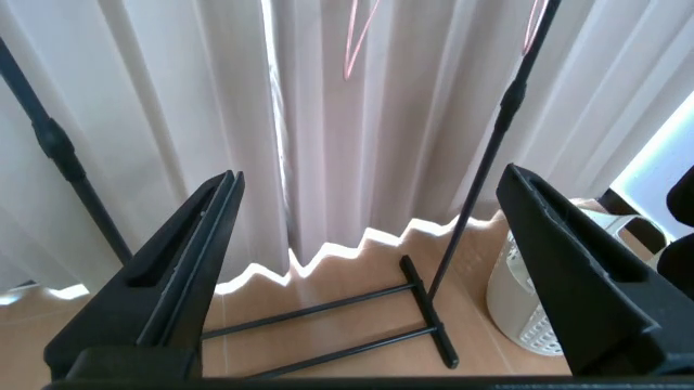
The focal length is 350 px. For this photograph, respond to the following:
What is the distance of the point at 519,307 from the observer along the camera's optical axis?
99.6 centimetres

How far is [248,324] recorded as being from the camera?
1.118m

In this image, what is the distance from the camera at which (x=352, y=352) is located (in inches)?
42.24

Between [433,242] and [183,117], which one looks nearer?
[183,117]

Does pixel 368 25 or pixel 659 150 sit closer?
pixel 368 25

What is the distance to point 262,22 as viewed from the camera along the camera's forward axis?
67.2cm

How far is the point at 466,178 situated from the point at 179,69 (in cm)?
93.1

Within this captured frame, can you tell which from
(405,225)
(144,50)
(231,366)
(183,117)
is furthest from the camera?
(405,225)

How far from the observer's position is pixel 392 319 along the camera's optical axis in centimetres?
116.5

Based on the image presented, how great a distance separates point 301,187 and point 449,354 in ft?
2.207

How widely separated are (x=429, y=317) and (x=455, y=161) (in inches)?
20.32

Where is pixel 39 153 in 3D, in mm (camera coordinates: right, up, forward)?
(-656, 86, 758)

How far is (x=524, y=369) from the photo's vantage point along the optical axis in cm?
106.5

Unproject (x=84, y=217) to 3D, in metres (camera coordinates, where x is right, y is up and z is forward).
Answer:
(-0.677, -0.063, 0.917)

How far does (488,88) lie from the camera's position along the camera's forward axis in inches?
37.81

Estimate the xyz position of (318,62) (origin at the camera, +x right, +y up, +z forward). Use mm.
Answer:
(-57, 292, 790)

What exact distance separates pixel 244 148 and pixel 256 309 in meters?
0.577

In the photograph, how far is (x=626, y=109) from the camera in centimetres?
118.5

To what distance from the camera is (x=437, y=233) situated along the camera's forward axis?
1427 millimetres

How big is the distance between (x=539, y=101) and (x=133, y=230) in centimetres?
120.4

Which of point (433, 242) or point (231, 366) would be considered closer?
point (231, 366)

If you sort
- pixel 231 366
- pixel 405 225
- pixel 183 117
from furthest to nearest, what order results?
pixel 405 225 > pixel 231 366 > pixel 183 117

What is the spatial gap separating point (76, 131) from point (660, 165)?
6.154ft
